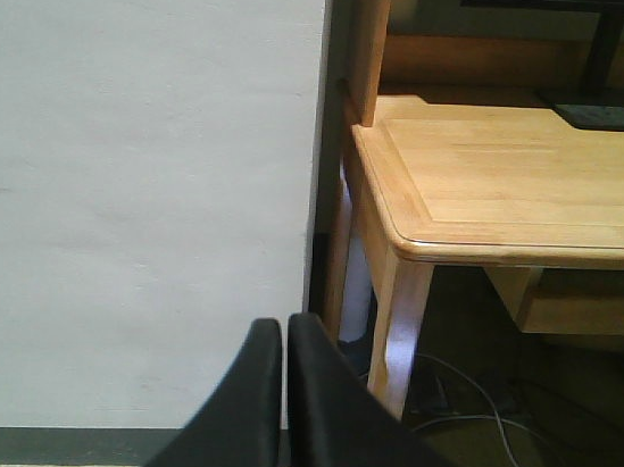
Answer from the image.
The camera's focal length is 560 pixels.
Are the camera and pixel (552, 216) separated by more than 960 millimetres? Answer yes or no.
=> no
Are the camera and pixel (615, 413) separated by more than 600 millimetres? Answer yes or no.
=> yes
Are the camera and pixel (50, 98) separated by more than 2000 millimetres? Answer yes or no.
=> no
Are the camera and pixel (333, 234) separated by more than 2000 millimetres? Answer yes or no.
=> no
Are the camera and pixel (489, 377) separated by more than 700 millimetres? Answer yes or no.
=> yes
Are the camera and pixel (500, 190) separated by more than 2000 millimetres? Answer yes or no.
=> no
